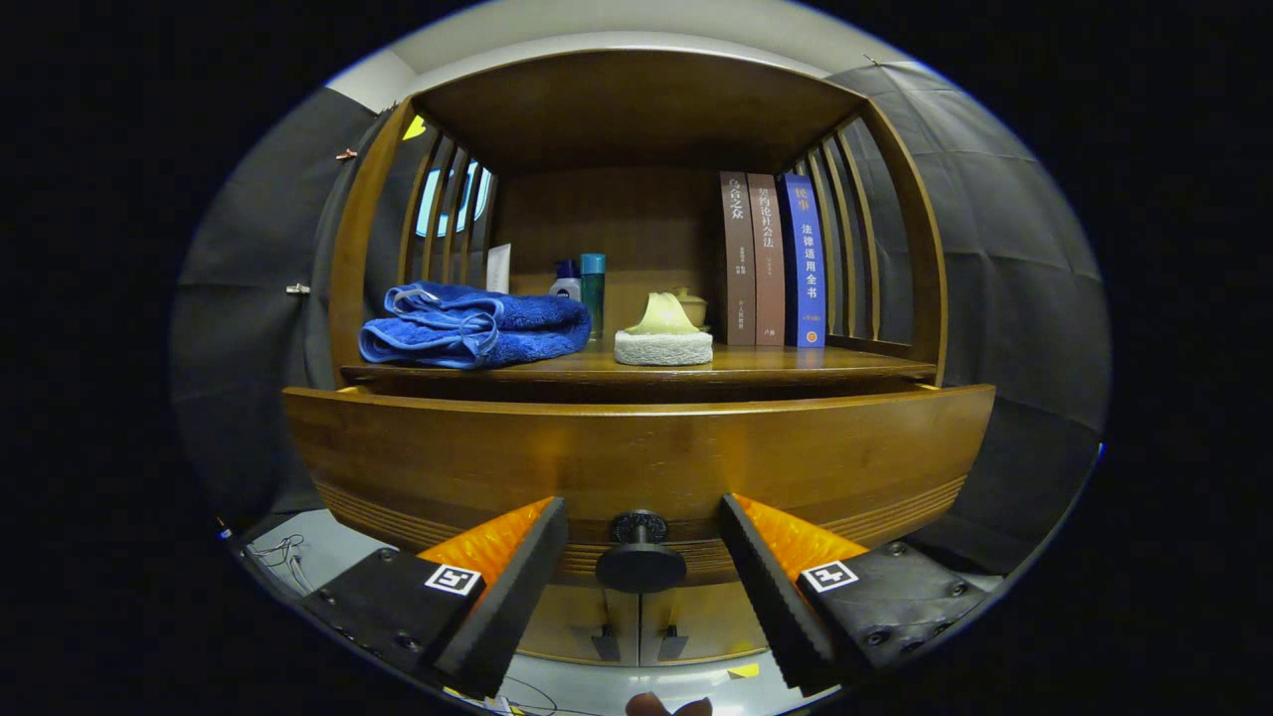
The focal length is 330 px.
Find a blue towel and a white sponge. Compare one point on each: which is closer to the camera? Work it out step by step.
Blue towel: at (422, 339), depth ≈ 19.3 cm
White sponge: at (656, 349), depth ≈ 21.6 cm
Depths: 19.3 < 21.6
Closer: blue towel
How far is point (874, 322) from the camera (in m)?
0.296
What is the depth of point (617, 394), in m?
0.199
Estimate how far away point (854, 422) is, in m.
0.135
